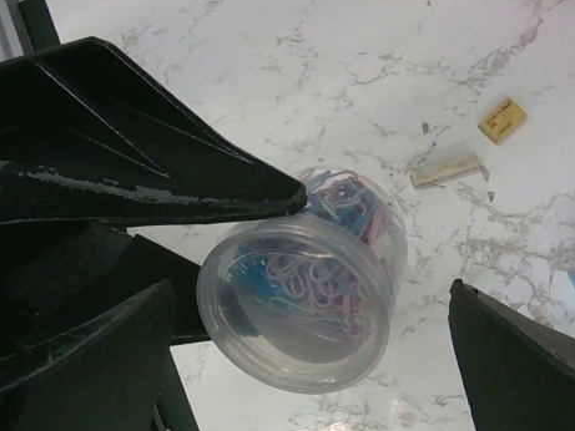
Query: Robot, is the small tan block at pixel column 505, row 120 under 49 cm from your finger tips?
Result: yes
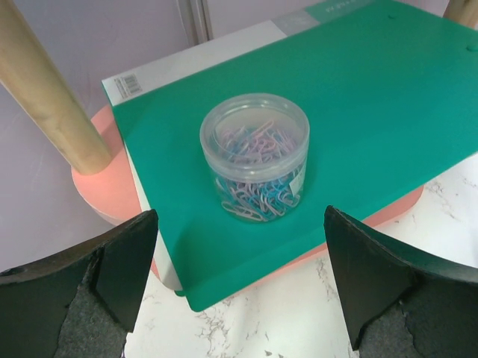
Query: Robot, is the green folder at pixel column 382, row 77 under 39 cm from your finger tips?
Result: yes
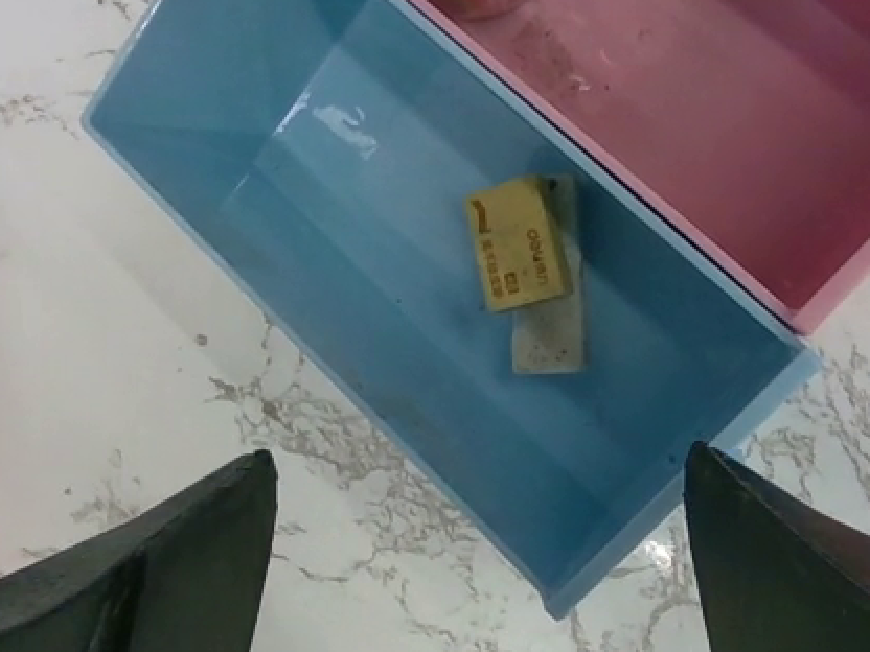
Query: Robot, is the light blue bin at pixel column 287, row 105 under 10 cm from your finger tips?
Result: no
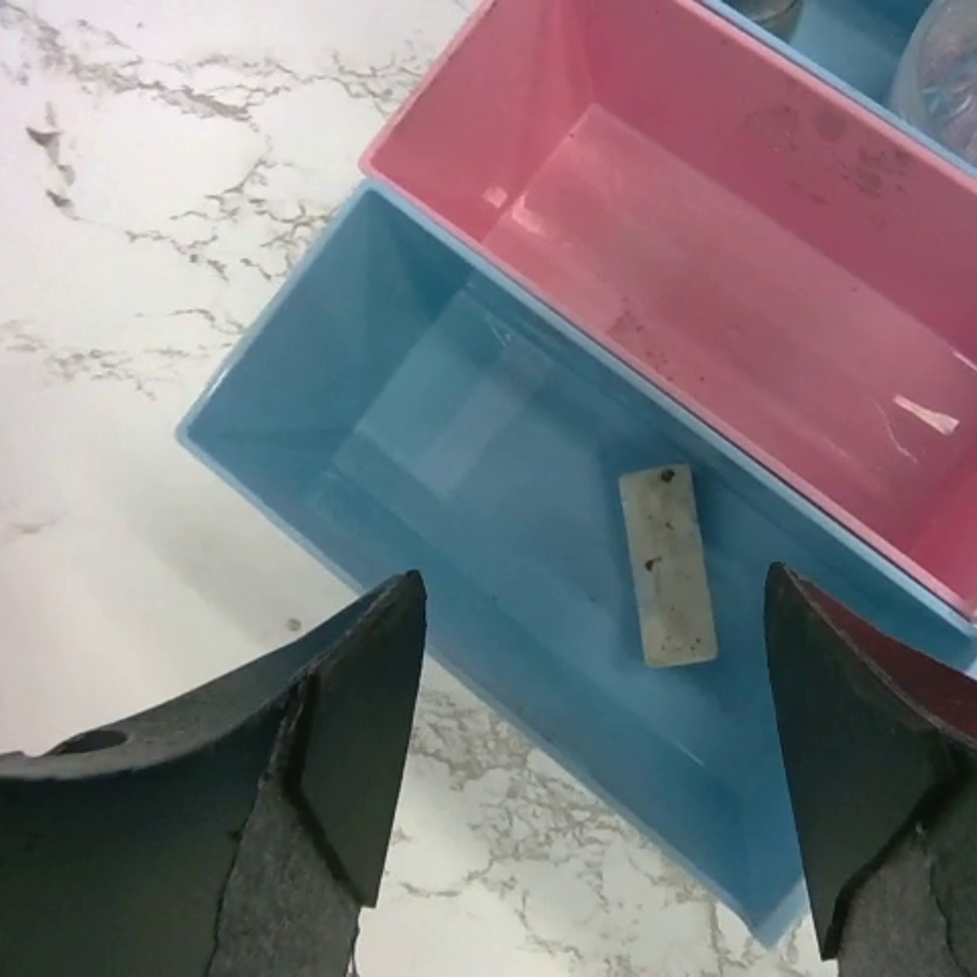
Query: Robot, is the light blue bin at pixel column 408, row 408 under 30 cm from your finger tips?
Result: yes
